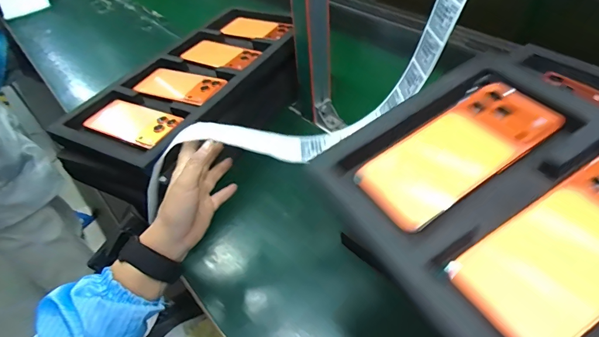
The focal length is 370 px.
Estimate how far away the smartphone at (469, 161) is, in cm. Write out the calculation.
Edges: (378, 207), (531, 98)
Physical size across the line of sight ~ 16.3 cm
Size in pixels = sqrt((531 - 378)**2 + (207 - 98)**2) = 188 px
Depth = focal length * physical size / size in pixels = 370 * 16.3 / 188 = 32.1 cm
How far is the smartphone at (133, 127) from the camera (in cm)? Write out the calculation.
Edges: (82, 125), (183, 119)
Physical size across the line of sight ~ 16.0 cm
Size in pixels = sqrt((183 - 82)**2 + (125 - 119)**2) = 101 px
Depth = focal length * physical size / size in pixels = 370 * 16.0 / 101 = 58.6 cm
